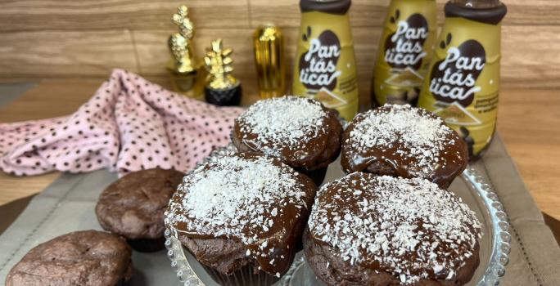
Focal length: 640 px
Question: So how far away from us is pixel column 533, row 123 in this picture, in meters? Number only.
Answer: 0.56

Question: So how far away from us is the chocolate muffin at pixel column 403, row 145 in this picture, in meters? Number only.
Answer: 0.39

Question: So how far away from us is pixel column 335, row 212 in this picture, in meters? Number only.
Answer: 0.35

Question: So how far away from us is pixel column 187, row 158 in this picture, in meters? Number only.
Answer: 0.53

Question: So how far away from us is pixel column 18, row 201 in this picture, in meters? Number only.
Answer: 0.50

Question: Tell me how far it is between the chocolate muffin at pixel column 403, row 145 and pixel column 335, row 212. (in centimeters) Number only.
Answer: 7

